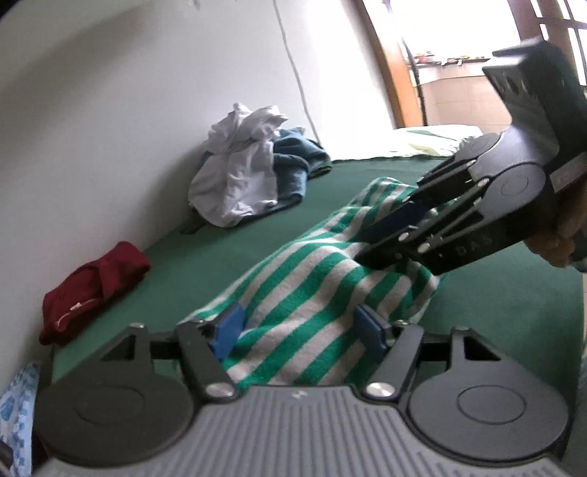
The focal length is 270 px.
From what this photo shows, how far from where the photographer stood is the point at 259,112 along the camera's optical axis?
1.945ft

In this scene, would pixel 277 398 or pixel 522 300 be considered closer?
pixel 277 398

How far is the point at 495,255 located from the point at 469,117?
8.344 ft

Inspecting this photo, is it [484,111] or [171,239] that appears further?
[484,111]

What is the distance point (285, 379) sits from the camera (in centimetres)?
13.2

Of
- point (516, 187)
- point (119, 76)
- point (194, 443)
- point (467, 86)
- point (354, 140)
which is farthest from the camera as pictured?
point (467, 86)

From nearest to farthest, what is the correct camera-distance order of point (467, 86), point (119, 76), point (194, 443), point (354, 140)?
1. point (194, 443)
2. point (119, 76)
3. point (354, 140)
4. point (467, 86)

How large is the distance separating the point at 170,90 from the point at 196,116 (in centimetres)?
11.5

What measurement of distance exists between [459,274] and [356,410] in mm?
210

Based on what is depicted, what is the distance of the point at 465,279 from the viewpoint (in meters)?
0.211

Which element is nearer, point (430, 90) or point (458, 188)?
point (458, 188)

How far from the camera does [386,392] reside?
2.40 inches

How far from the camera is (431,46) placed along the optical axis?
1.701 m

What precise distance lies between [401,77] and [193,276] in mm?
1595

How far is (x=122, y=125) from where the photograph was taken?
0.542 meters

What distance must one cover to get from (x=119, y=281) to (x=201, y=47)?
2.339ft

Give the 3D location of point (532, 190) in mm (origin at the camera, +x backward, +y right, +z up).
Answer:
(-94, 110, 27)

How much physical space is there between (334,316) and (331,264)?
33mm

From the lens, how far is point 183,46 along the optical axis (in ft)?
1.969

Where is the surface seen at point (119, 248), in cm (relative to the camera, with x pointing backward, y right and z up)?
(-50.0, -39.9, -0.3)

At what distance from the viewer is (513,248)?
8.35 inches

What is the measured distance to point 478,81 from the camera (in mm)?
1748

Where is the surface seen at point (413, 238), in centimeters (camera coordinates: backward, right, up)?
(-15.2, 6.5, 0.5)
